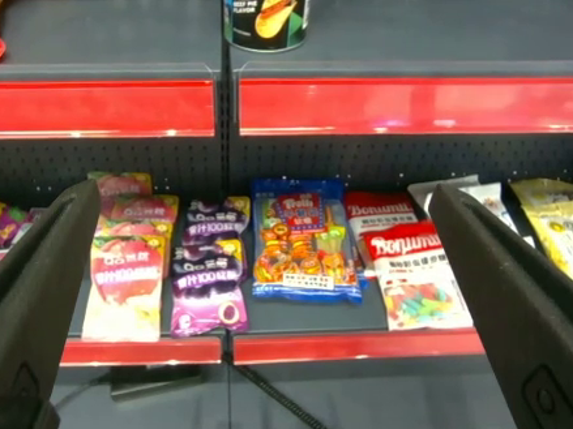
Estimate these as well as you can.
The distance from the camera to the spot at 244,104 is 12.0 inches.
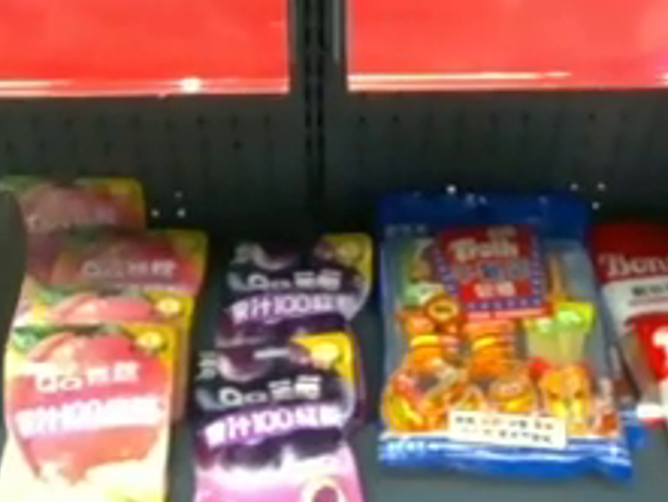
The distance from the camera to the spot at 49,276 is 28.3 inches.
